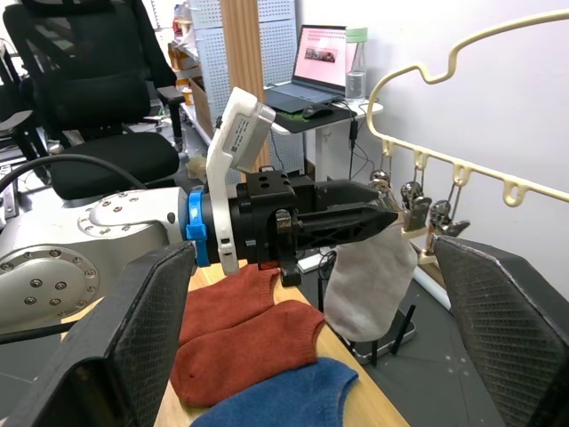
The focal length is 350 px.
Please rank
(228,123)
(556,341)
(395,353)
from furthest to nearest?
(395,353) → (228,123) → (556,341)

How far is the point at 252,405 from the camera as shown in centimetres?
35.1

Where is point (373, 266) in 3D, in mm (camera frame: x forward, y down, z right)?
(323, 52, 83)

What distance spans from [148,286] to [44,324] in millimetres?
193

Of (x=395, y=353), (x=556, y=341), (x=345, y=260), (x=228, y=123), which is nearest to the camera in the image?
(x=556, y=341)

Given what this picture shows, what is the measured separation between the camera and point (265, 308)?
46.0 centimetres

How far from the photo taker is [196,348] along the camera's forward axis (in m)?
0.399

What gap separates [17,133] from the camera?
1.209 metres

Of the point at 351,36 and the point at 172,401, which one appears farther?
the point at 351,36

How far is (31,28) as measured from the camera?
47.50 inches

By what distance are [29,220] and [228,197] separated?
125 mm

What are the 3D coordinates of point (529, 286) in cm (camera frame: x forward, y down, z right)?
(6.9, 1.5, 4.9)

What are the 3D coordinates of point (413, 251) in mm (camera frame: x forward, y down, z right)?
(326, 38, 121)

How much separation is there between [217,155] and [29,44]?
1.443 meters

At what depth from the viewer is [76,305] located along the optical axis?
21.6 cm

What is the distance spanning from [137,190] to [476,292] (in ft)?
0.725

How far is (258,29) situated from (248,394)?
464 mm

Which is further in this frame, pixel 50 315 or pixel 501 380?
pixel 50 315

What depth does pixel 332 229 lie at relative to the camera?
9.59 inches

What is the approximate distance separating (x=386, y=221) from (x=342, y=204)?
0.040 metres

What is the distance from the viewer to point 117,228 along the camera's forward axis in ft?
0.701

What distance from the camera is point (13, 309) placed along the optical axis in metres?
0.199
